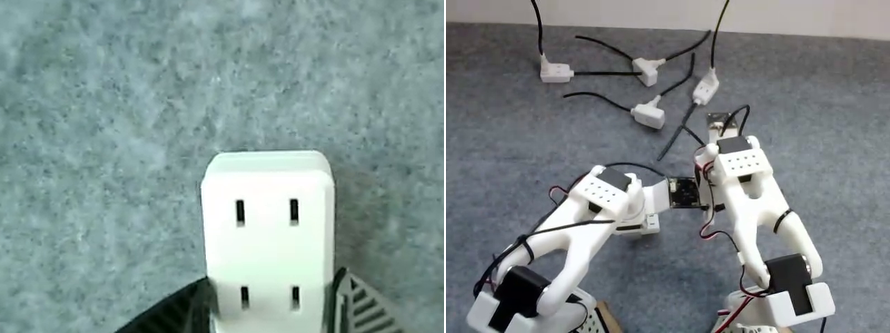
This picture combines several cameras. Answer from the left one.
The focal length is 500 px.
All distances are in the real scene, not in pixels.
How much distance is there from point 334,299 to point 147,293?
0.221 feet

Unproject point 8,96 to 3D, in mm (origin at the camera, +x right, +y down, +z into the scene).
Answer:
(-62, -20, 150)

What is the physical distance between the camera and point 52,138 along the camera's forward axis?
0.152 m

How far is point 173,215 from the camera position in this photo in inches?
6.13

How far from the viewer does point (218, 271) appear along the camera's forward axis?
0.125 m

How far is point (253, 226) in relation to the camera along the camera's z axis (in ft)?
0.392

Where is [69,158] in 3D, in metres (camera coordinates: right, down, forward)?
(-0.046, -0.002, 0.154)

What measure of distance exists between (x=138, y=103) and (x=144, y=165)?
0.018 metres

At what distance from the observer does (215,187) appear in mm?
119

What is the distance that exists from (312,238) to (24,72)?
0.308ft

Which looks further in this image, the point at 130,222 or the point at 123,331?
the point at 130,222

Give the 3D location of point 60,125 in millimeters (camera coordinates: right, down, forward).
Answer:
(-47, -12, 151)

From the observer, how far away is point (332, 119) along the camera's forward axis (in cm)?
14.2

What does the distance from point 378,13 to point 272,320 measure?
8.4cm

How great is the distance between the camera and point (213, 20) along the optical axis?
13.8 centimetres

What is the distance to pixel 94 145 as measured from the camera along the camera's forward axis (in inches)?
5.97

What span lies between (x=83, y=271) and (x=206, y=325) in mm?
59

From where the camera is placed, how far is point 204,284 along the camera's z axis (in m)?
0.124

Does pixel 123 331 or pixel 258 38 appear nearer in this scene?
pixel 123 331

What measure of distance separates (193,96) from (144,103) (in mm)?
14
